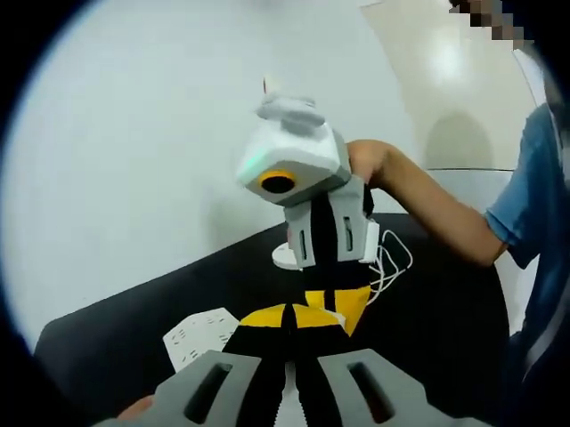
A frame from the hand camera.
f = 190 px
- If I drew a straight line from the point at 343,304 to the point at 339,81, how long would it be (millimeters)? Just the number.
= 750
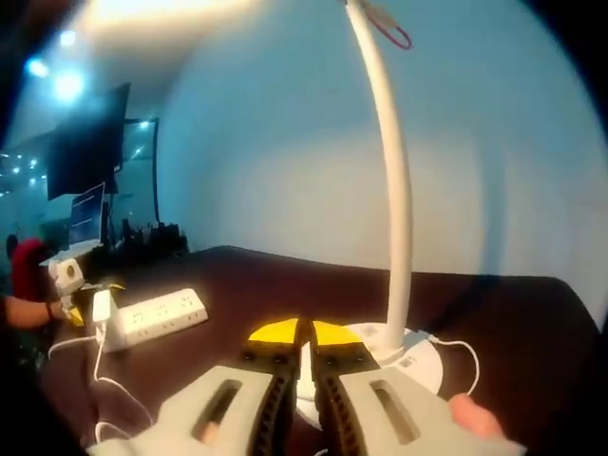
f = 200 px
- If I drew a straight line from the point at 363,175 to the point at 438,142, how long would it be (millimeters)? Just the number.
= 189
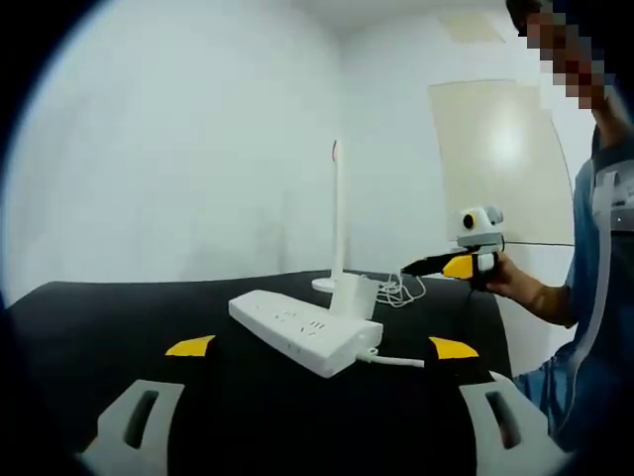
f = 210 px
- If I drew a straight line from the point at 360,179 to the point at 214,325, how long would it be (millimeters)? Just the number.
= 894
